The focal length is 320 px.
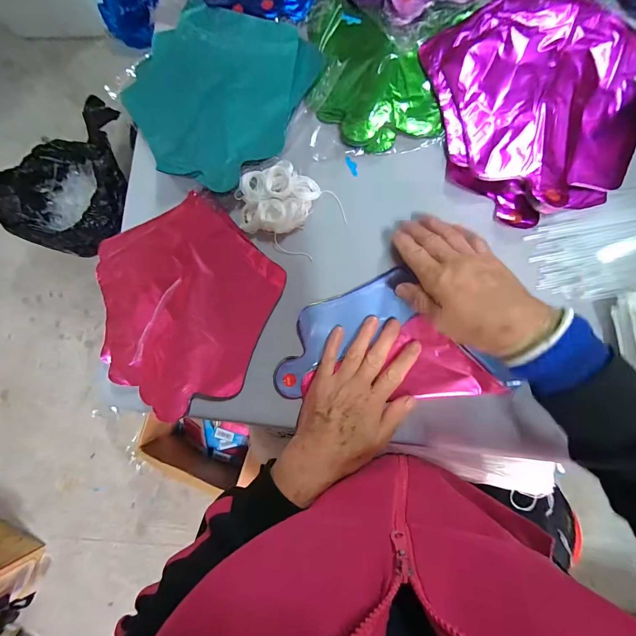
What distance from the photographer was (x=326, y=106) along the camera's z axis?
1.295ft

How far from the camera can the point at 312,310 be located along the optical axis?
14.68 inches

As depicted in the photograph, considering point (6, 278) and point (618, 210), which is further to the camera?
point (6, 278)

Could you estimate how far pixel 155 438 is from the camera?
812 millimetres

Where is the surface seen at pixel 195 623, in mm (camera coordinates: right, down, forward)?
(-74, 184, 182)

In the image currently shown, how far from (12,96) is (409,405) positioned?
2033mm

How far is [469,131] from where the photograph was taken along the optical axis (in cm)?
37.3

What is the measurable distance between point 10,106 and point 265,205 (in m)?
1.770

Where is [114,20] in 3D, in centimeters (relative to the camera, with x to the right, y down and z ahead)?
(-82.2, -119.6, 128.5)

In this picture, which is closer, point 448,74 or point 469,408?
point 469,408

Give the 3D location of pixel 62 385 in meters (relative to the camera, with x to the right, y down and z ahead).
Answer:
(-1.003, 0.266, 1.201)

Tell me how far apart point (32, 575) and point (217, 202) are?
150.9cm

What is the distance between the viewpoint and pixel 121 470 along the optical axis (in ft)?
3.514

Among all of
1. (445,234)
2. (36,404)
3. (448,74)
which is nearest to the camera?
(445,234)

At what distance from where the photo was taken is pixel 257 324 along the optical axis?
1.240 feet

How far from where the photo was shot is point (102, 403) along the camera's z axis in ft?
3.777

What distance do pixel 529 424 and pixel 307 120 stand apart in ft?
1.411

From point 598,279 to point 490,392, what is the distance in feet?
0.522

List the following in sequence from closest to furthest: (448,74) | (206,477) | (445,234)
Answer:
1. (445,234)
2. (448,74)
3. (206,477)

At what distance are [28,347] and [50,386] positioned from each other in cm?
16.8

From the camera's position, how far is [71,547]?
3.476 ft

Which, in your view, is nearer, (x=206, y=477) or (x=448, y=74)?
(x=448, y=74)

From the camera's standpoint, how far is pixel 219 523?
12.27 inches
